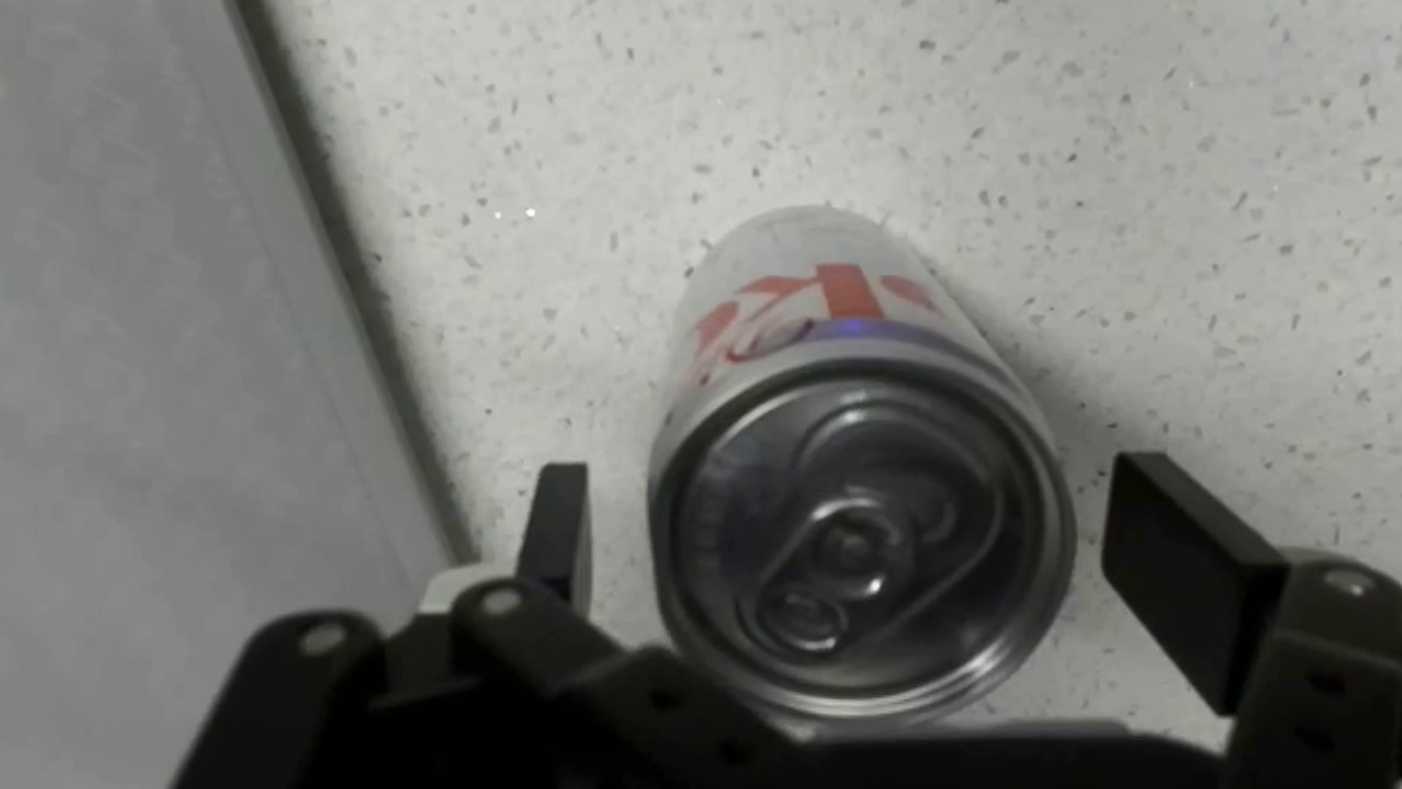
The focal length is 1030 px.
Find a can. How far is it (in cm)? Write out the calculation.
Position in the image: (857, 486)
Endpoints: (650, 473), (1053, 454)
Size in pixels = sqrt((1053 - 650)^2 + (473 - 454)^2) = 403 px
Physical size: about 5.3 cm
Distance = focal length * physical size / size in pixels = 1030 * 5.3 / 403 = 13.5 cm
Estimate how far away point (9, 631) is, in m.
0.269
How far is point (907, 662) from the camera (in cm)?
14.3
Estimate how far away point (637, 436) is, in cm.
24.1
